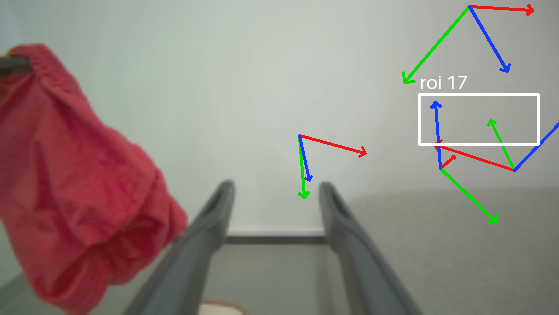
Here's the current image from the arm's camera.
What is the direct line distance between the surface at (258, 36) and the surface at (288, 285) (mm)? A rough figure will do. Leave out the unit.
771
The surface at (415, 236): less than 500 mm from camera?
yes
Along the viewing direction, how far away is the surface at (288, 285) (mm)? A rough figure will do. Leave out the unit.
693
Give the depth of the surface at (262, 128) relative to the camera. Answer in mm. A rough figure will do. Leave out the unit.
707
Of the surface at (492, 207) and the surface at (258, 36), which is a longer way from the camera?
surface at (258, 36)
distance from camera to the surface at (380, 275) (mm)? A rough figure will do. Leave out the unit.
62
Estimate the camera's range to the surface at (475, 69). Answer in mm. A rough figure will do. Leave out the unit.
587
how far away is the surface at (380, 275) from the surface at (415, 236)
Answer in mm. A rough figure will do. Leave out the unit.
352
